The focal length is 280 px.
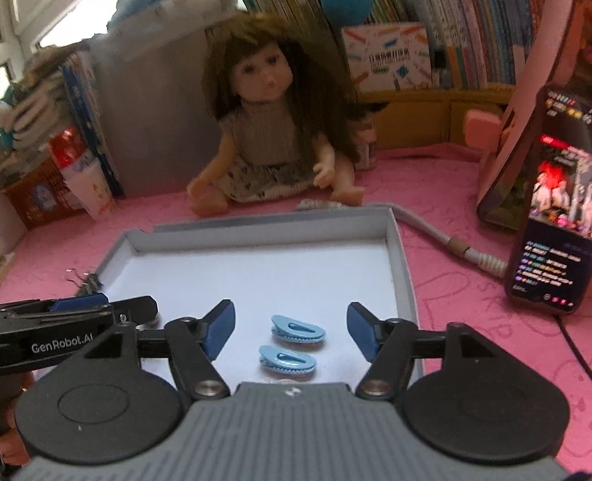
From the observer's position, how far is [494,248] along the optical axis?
0.222 m

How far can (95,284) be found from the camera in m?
0.248

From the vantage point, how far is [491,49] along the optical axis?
285 mm

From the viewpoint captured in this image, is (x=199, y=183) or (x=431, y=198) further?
(x=199, y=183)

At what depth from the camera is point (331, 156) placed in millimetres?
302

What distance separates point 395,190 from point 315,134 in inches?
4.48

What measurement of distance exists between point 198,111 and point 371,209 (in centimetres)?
30.7

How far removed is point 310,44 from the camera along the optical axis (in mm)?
263

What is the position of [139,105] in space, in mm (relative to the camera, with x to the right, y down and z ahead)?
(-257, -222, 382)

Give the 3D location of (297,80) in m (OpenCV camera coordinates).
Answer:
(0.002, -0.177, 0.282)

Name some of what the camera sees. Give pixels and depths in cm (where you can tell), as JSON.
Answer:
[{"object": "white cable", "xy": [450, 242]}, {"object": "shallow white tray", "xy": [402, 261], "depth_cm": 19.8}, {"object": "phone", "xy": [553, 231]}]

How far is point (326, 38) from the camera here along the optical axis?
0.945ft

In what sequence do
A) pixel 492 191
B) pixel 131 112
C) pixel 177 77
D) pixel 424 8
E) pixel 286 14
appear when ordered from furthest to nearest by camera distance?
pixel 131 112 → pixel 177 77 → pixel 286 14 → pixel 424 8 → pixel 492 191

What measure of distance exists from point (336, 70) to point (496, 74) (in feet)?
0.925

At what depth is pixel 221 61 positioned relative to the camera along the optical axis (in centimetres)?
24.9

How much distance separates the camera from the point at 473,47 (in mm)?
282

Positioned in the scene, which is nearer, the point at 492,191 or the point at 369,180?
the point at 492,191

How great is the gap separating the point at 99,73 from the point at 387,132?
19.21 inches
